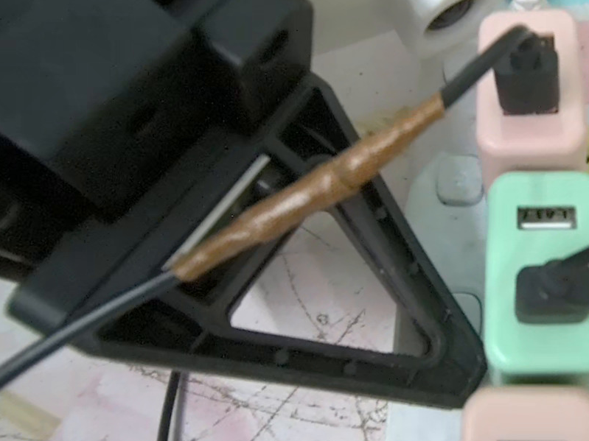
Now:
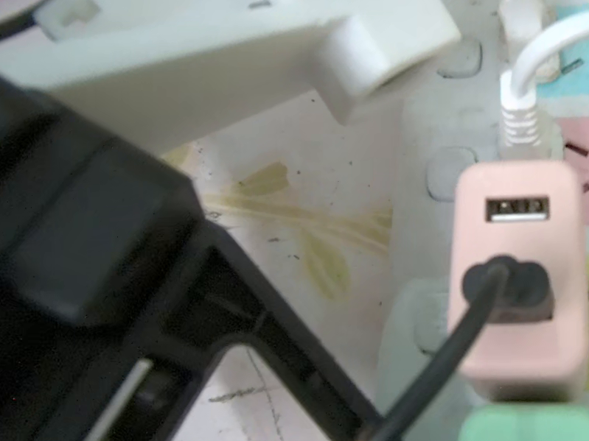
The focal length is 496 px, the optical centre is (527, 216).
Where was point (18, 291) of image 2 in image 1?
moved
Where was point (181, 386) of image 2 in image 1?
moved
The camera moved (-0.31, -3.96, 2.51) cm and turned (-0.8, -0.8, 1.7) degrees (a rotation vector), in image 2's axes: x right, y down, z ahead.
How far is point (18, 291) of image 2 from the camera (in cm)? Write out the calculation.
Match in image 1: it moved, so can't triangulate
Depth by eye: about 6.2 cm
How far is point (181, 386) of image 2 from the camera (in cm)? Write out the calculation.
Match in image 1: it moved, so can't triangulate
Depth by eye: about 8.5 cm
